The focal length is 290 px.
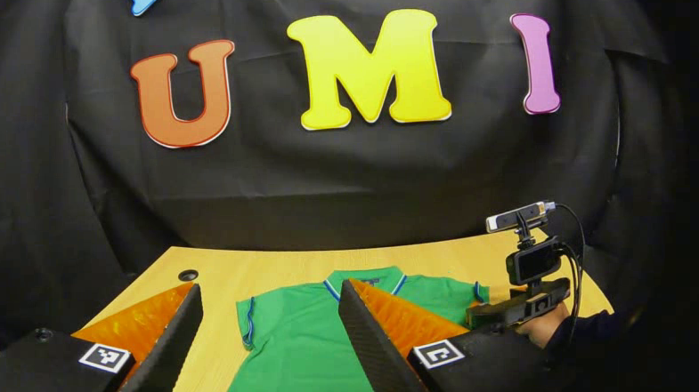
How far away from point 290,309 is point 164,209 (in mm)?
486

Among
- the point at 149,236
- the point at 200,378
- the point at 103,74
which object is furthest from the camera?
the point at 149,236

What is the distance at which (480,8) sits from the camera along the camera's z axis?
0.509 meters

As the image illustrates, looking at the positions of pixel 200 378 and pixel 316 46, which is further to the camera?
pixel 316 46

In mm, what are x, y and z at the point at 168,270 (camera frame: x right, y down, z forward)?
(-447, 233, 602)

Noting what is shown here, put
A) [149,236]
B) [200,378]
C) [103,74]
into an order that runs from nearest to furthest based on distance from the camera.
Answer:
1. [200,378]
2. [103,74]
3. [149,236]

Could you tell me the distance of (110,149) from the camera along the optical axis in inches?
22.63

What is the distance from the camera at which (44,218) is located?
1.435 ft

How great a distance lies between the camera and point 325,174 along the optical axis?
64.8cm

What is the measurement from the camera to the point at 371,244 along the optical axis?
0.724m

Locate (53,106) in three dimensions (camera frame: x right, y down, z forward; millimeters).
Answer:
(-815, -283, 435)

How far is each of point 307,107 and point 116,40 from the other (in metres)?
0.643

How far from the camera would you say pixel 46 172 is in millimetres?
439

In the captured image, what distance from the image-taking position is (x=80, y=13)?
1.291 feet

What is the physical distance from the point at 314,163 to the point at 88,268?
79.0 centimetres

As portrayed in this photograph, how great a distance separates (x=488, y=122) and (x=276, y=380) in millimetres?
709

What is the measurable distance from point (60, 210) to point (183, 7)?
2.485 ft

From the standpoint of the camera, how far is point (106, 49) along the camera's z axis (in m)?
0.489

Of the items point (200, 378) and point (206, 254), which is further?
point (206, 254)

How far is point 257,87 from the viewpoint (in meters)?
0.585

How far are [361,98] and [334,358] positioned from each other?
0.570m

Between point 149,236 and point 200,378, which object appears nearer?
point 200,378

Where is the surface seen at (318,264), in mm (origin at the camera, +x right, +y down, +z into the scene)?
(-69, 188, 669)
